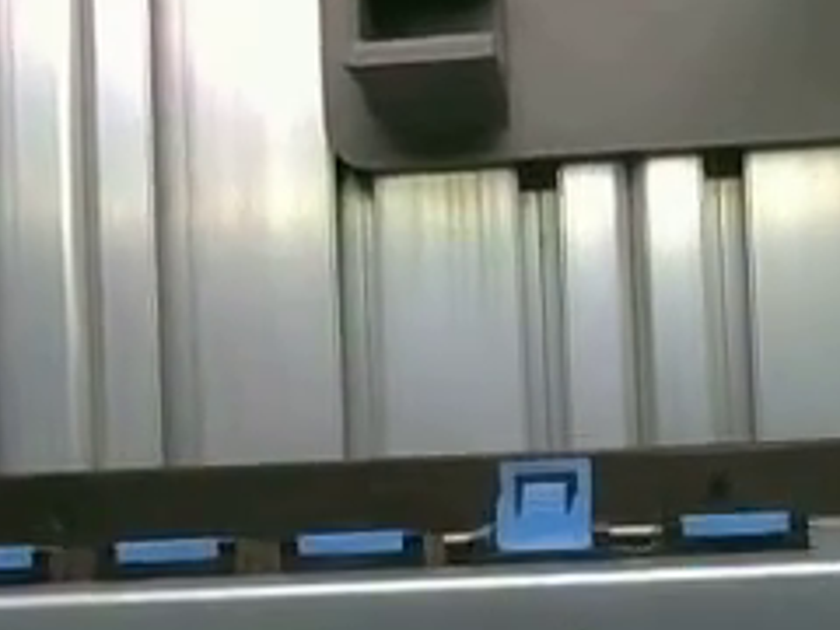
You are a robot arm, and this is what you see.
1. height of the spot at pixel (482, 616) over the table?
16.7 cm
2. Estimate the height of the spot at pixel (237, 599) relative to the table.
16.7 cm
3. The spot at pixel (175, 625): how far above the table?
16.7 cm
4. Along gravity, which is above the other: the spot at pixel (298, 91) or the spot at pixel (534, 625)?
the spot at pixel (534, 625)
